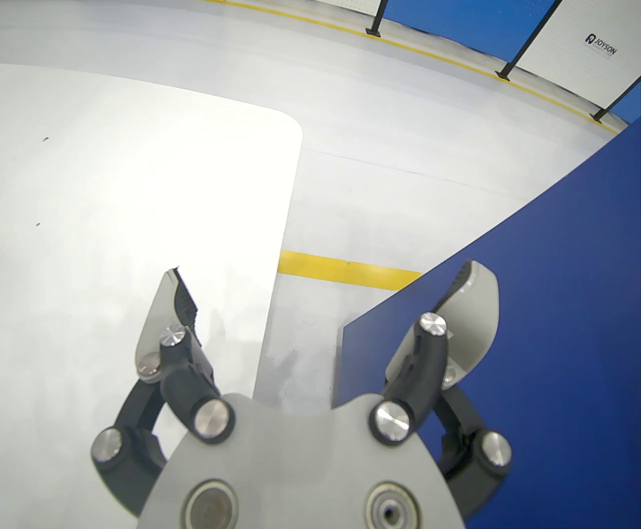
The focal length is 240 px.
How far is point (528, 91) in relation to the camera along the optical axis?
2.354m

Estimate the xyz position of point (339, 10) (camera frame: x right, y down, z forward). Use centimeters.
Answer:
(26.4, -225.9, 210.3)

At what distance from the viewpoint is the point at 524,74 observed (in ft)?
7.819

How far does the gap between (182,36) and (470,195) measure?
7.018 ft

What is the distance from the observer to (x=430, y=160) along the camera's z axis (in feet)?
4.655

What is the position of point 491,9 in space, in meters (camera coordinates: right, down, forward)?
(1.563, -2.118, 1.838)

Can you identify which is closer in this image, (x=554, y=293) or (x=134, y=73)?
(x=554, y=293)

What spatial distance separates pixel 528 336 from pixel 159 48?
7.171ft

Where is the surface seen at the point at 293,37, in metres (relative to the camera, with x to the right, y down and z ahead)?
(-0.146, -1.713, 1.826)

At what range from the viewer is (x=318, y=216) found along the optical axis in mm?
1078

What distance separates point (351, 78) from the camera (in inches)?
66.75

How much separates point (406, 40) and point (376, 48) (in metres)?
0.464

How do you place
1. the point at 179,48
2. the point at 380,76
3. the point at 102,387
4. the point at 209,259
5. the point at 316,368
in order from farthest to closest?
the point at 380,76 → the point at 179,48 → the point at 316,368 → the point at 209,259 → the point at 102,387

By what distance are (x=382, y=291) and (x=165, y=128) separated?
35.06 inches

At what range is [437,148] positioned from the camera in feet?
4.884

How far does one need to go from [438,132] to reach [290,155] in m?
1.693

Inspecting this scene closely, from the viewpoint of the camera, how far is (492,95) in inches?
81.47

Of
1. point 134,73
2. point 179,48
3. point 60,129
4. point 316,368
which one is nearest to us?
point 60,129

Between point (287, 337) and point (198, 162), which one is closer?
point (198, 162)

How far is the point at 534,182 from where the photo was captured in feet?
5.053

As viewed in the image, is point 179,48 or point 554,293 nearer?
point 554,293

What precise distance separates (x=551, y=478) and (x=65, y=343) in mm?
357

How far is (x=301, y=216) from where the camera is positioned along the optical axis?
3.481 ft
